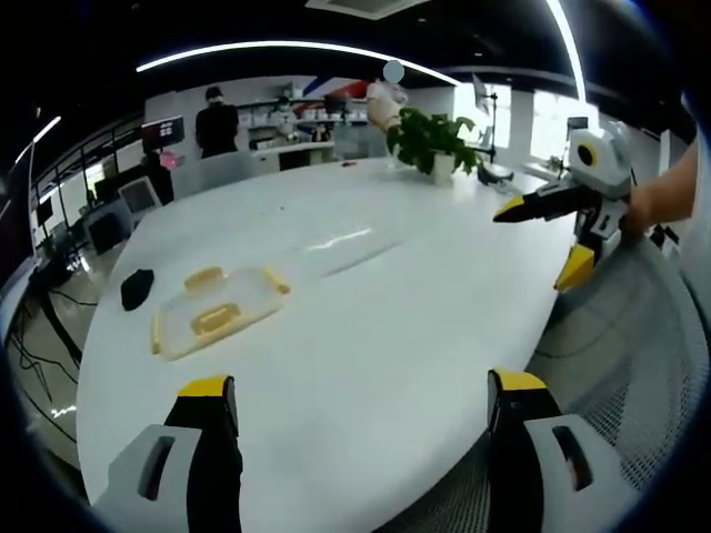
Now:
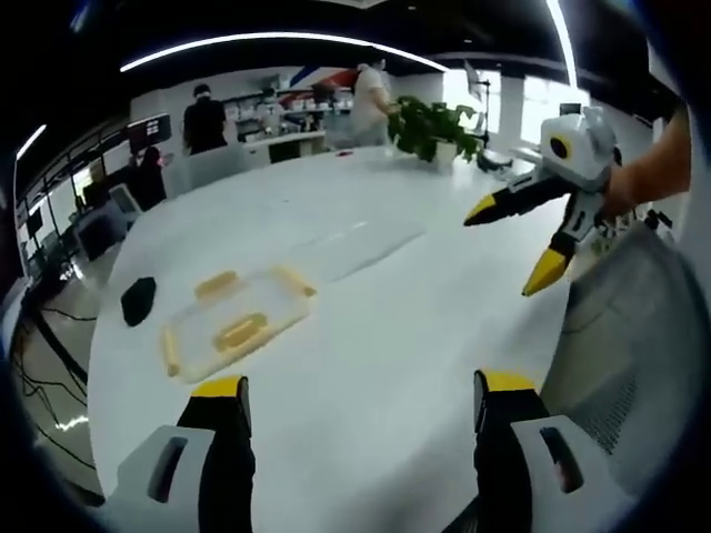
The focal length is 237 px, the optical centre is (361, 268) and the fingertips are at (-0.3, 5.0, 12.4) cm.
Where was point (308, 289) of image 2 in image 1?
[282, 286]
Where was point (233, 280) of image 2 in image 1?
[218, 275]
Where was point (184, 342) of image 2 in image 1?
[168, 325]
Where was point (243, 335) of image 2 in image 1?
[218, 322]
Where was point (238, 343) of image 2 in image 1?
[213, 328]
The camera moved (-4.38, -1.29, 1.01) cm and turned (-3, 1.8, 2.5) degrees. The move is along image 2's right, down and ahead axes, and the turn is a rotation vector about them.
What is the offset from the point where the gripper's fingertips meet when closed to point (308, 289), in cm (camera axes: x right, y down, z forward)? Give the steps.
Match in image 1: (282, 286)
Lens distortion: too large to triangulate
Depth by eye ≈ 28.0 cm
Right of the camera = (x - centre x) · depth / focal length = (308 - 361) · 28.0 / 237 = -6.3 cm
Down from the camera = (y - centre y) · depth / focal length = (289 - 268) · 28.0 / 237 = 2.5 cm
From the fingertips = (right, down, depth) - fingertips = (-6.3, 2.5, 28.0) - (-0.3, 5.0, 12.4) = (-6.0, -2.5, 15.6) cm
Is that point where the fingertips would close? no
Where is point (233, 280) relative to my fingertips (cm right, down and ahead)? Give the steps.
Match in image 1: (218, 275)
Lens distortion: too large to triangulate
Depth by eye ≈ 28.1 cm
Right of the camera ≈ -16.9 cm
Down from the camera ≈ 1.6 cm
From the fingertips = (right, down, depth) - fingertips = (-16.9, 1.6, 28.1) - (-0.3, 5.0, 12.4) = (-16.6, -3.4, 15.7) cm
Is that point where the fingertips would close? no
